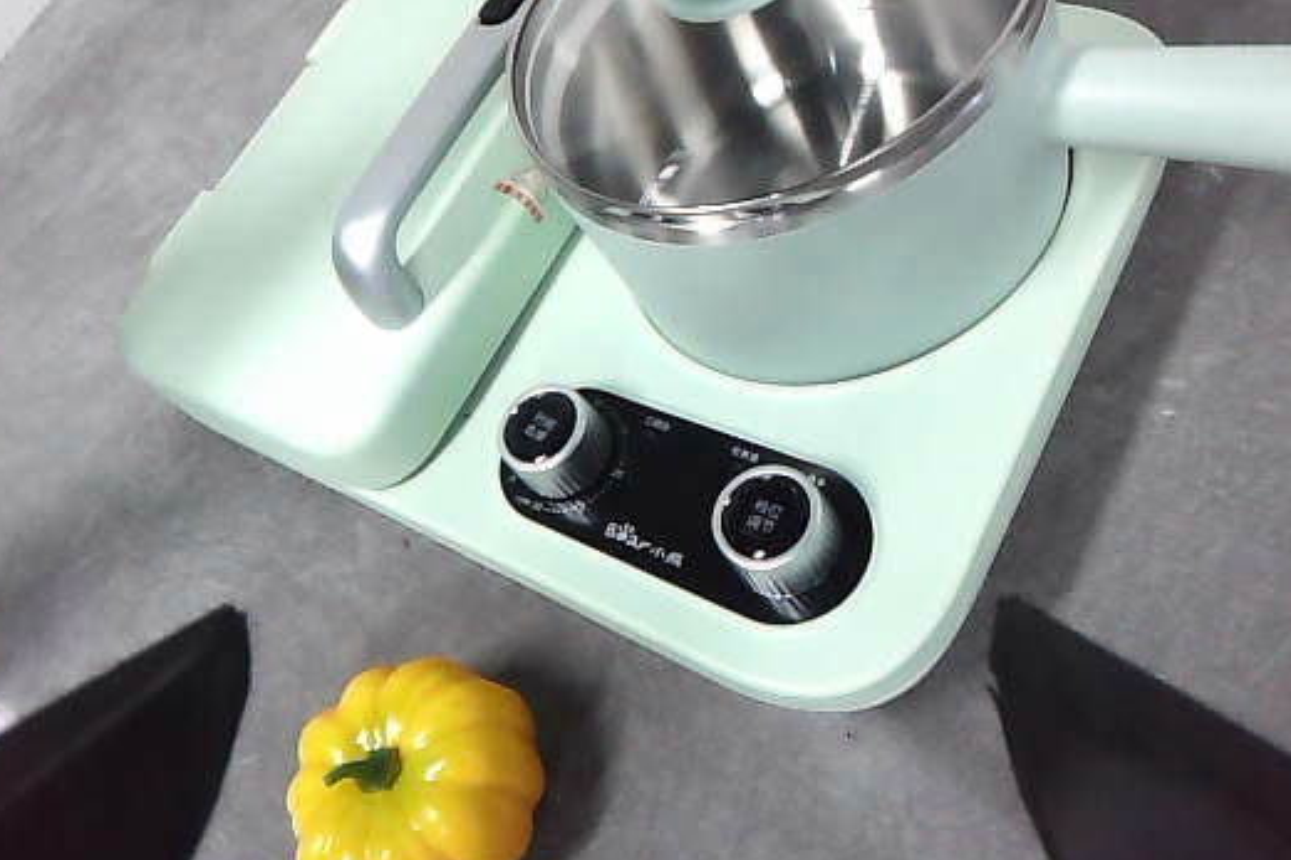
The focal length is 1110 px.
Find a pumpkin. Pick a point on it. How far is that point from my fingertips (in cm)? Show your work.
Where the fingertips would meet: at (628, 639), depth: about 12.3 cm
Pumpkin: at (420, 791), depth: about 34.0 cm
Ahead = object depth - fingertip depth = 34.0 - 12.3 = 21.7 cm
Right of the fingertips: about -6.2 cm
Down from the fingertips: about 9.8 cm
Distance = sqrt(ahead^2 + right^2 + down^2) = sqrt(21.7^2 + (-6.2)^2 + 9.8^2) = 24.6 cm
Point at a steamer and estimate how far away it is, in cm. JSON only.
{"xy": [851, 254], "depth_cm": 29.8}
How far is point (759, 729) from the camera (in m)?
0.360
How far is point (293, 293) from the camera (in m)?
0.424
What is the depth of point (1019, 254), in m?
0.331
